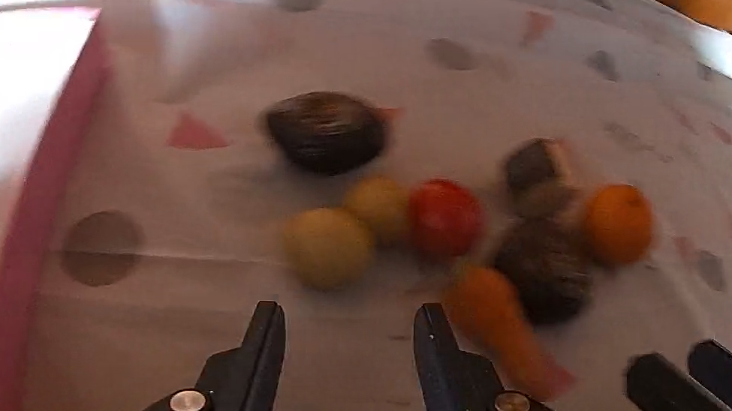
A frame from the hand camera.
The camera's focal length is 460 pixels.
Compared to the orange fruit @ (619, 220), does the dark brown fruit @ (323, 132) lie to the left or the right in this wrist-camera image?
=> left
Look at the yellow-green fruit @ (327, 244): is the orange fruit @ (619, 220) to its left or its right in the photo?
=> right
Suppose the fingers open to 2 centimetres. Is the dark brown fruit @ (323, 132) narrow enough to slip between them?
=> No
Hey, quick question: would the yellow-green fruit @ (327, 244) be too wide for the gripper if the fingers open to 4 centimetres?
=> No
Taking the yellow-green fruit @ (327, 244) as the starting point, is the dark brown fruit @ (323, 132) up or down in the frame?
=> up
